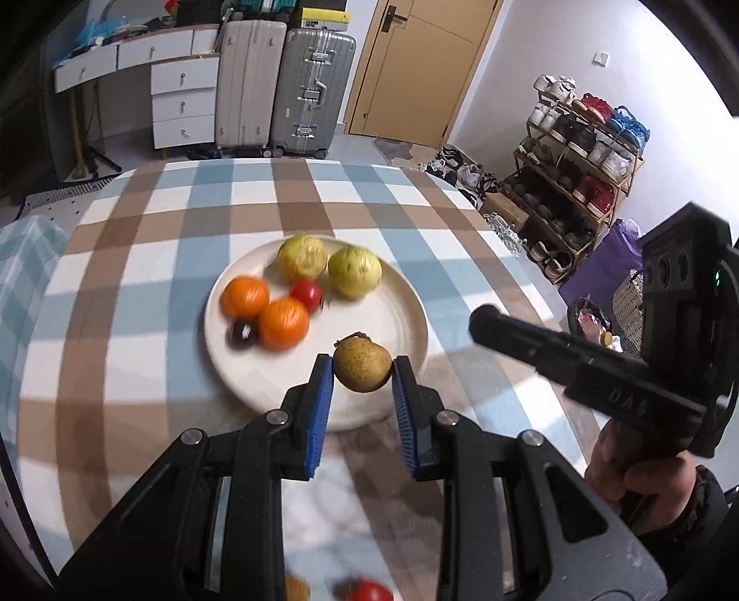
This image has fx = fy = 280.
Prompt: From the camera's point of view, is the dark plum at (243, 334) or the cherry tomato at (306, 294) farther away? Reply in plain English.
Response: Probably the cherry tomato.

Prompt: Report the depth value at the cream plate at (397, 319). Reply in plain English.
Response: Roughly 283 millimeters from the viewpoint.

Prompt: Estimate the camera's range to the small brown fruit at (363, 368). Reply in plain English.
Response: Depth: 115 millimeters.

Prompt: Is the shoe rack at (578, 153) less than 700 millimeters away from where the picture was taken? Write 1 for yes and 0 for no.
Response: 0

